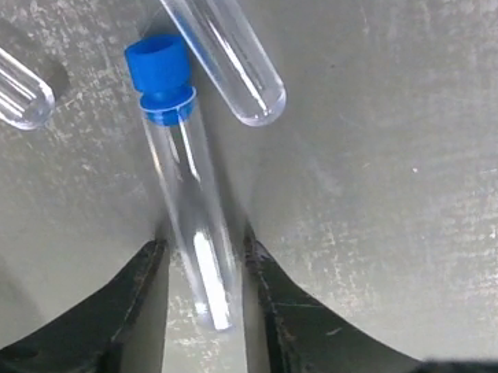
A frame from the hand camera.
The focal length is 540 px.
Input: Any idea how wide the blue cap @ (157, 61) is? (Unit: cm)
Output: About 1.2 cm, judging by the image.
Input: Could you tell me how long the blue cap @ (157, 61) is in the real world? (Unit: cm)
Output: It comes to about 2.0 cm.
